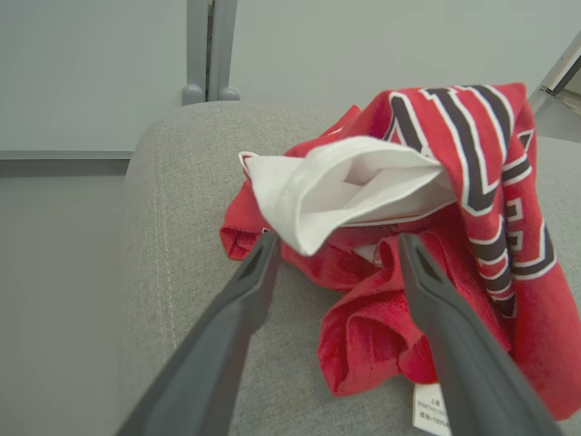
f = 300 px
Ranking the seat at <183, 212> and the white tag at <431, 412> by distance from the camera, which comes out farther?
The seat
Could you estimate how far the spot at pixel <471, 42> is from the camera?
69 centimetres
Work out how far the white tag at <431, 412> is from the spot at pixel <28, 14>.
70 centimetres
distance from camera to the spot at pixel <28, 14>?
46 centimetres
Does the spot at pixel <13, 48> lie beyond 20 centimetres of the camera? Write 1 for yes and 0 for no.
1
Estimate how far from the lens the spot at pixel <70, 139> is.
62 centimetres
